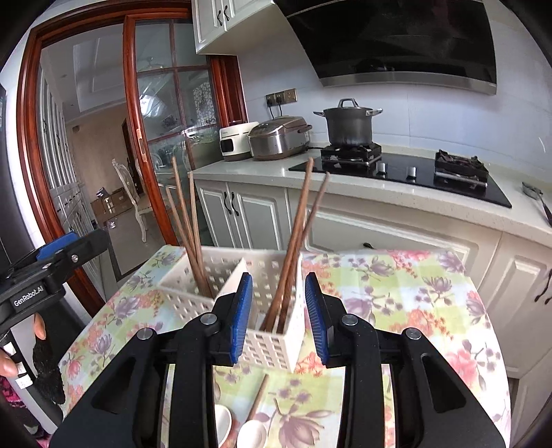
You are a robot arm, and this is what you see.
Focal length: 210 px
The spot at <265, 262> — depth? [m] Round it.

Its depth is about 0.25 m.

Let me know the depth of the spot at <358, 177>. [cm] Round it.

Its depth is about 62 cm.

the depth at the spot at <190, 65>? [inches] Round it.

Around 45 in.

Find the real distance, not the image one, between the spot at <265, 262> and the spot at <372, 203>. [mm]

They're about 449 mm apart.

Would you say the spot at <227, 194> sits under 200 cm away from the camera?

Yes

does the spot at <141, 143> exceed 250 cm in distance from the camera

No

